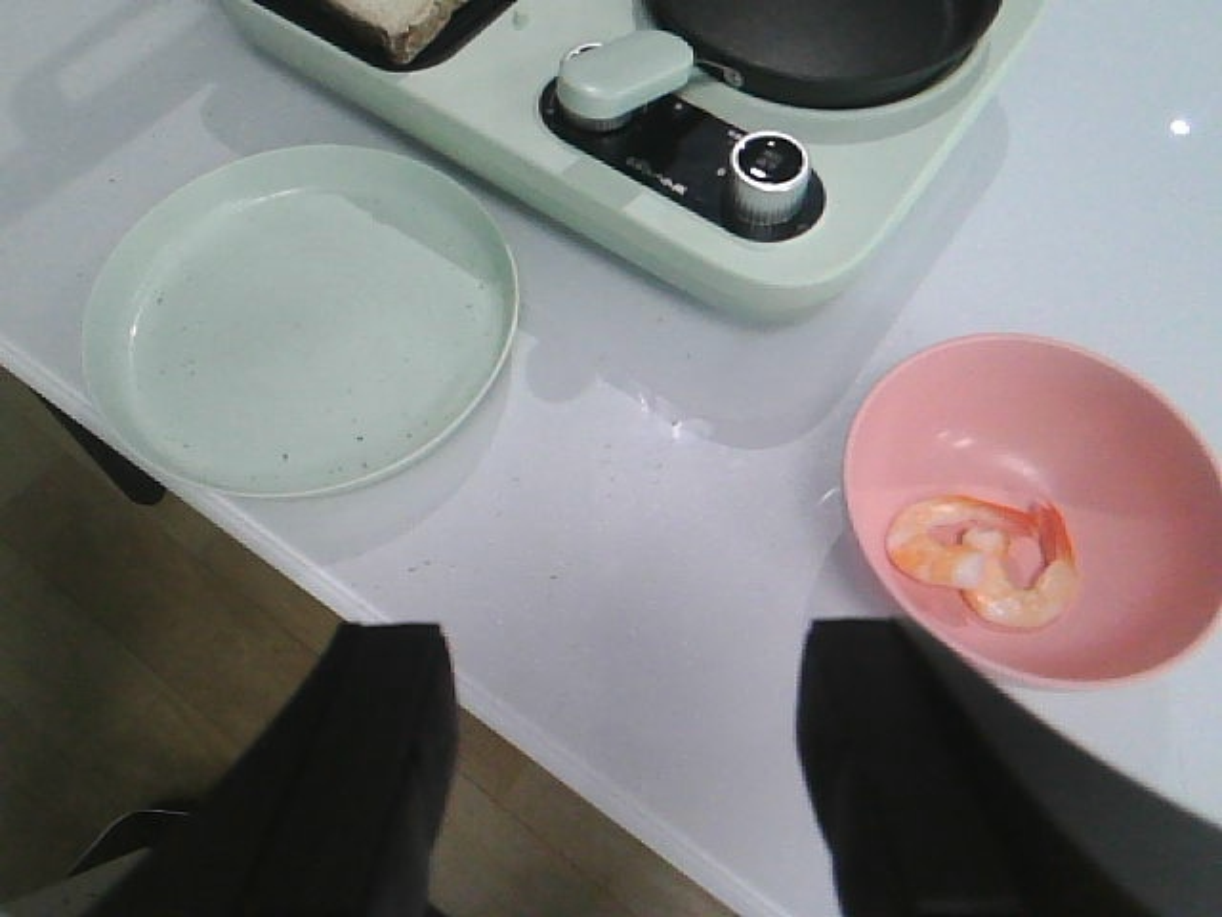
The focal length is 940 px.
Suppose a toy car drives from the green plate seen at column 302, row 316 straight to the photo's right side. Does it have to cross the middle of the photo? -> yes
Sliding the camera sideways to centre the pink bowl seen at column 1007, row 419, which way should it move, right or left? -> right
